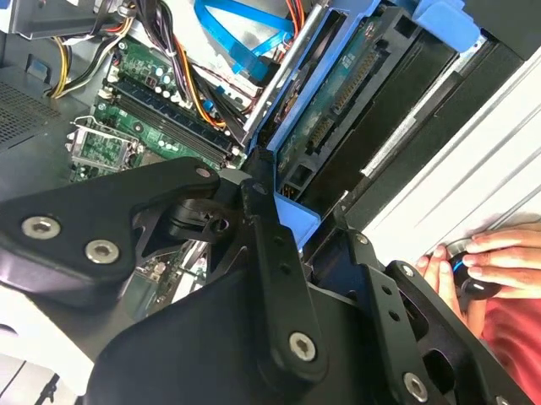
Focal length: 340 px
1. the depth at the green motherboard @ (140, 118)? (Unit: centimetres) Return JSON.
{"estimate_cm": 36.2}
